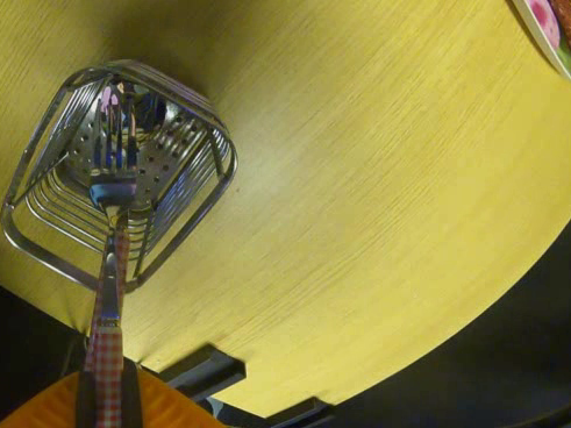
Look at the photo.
Prompt: What depth does the camera see the yellow wood-grain tabletop at <347, 144> at? Use a full sentence.
Response: Seen from the camera, the yellow wood-grain tabletop at <347, 144> lies at a depth of 26.0 centimeters.

Prompt: Estimate the camera's range to the steel fork at <111, 261>. Tell me briefly.
Response: The steel fork at <111, 261> sits 14.4 centimeters from the camera.

Prompt: how far is it the yellow wood-grain tabletop at <347, 144> to pixel <262, 406>
Use a full sentence.
Response: Taking depth into account, the yellow wood-grain tabletop at <347, 144> and pixel <262, 406> are 32.6 centimeters apart.

Prompt: Which object lies further away from the lens, pixel <430, 237> or pixel <365, 97>? Use a full sentence.
Response: Depth comparison of pixel <430, 237> and pixel <365, 97>: the farther is pixel <430, 237>.

Prompt: Pixel <368, 382> — depth? Tell me briefly.
Response: Pixel <368, 382> sits 40.5 centimeters from the camera.

Prompt: Of pixel <262, 406> and pixel <190, 382>, is the latter farther from the camera? (yes/no)
Response: no

Prompt: Which is closer: pixel <21, 101>, pixel <421, 168>? Use a full sentence.
Response: Measured from the camera, the closer of pixel <21, 101> and pixel <421, 168> is pixel <21, 101>.

Prompt: How far off is pixel <21, 101> from the steel fork at <111, 261>? Use a full sentence.
Response: In the real scene, the steel fork at <111, 261> and pixel <21, 101> are separated by 15.2 centimeters, point to point.

